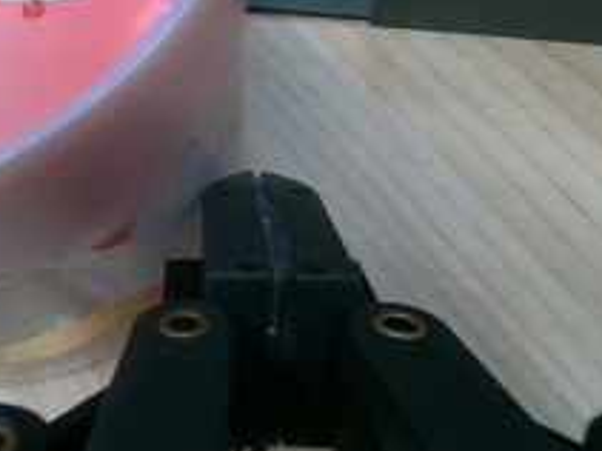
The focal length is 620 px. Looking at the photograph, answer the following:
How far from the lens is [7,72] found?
0.194ft

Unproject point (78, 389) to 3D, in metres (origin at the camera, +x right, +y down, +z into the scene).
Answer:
(-0.035, 0.026, 0.094)

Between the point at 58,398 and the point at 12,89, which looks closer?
the point at 12,89

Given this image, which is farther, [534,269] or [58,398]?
[534,269]

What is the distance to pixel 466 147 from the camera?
14.0cm

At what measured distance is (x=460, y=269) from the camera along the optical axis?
5.03 inches

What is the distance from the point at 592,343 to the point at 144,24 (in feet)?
0.331

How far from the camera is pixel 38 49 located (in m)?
0.060

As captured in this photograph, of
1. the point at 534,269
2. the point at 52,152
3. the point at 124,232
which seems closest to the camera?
the point at 52,152

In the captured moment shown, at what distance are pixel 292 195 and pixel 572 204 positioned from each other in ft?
0.226

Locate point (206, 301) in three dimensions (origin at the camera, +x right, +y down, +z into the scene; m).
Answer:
(-0.012, 0.009, 0.076)

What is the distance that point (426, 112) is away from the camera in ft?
0.469

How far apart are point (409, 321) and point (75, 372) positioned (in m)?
0.053

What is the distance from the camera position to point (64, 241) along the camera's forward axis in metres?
0.071

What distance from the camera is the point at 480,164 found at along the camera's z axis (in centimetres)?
13.8

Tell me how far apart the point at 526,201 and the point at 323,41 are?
0.189 feet

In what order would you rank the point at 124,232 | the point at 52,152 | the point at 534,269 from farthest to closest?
the point at 534,269 → the point at 124,232 → the point at 52,152

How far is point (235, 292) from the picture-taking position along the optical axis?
76mm

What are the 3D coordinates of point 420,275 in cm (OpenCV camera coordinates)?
(2.3, 1.0, 12.7)

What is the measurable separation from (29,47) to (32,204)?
0.017m

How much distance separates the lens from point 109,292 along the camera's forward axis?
0.079m

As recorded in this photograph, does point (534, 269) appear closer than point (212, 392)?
No

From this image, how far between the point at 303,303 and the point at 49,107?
0.123 feet
